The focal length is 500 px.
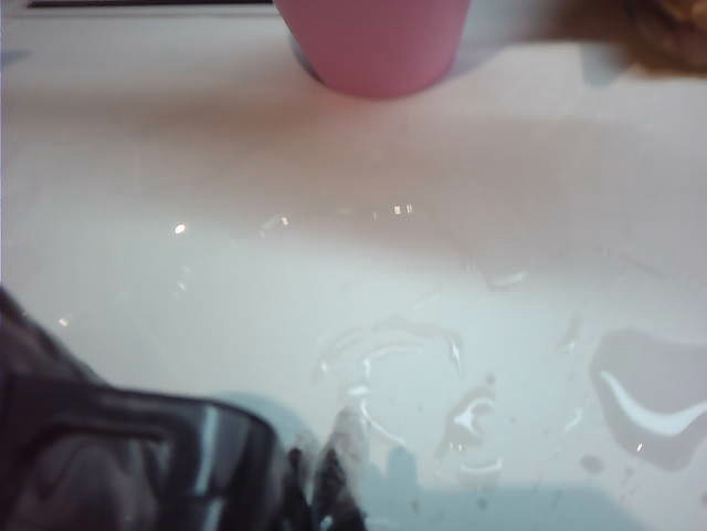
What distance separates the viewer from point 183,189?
0.258m

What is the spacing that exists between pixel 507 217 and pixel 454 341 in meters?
0.061

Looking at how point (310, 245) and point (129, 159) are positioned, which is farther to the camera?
point (129, 159)

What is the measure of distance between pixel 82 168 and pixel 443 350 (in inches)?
9.22

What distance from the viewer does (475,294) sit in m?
0.185

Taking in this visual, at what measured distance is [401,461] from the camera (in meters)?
0.154

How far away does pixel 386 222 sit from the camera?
0.216m

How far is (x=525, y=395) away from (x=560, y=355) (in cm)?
1.8

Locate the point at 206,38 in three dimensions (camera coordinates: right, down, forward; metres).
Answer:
(-0.110, -0.161, 0.360)

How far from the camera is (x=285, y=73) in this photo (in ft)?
1.009

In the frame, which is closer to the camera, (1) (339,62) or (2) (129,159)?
(1) (339,62)

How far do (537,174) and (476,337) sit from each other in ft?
0.274

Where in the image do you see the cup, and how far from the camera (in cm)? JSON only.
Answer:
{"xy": [379, 44], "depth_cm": 24.0}

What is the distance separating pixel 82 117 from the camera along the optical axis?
1.063 feet

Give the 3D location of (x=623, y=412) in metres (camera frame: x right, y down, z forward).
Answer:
(0.079, 0.044, 0.150)

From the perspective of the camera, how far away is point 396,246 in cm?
20.7

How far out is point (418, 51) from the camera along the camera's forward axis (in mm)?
244

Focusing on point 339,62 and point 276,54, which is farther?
point 276,54
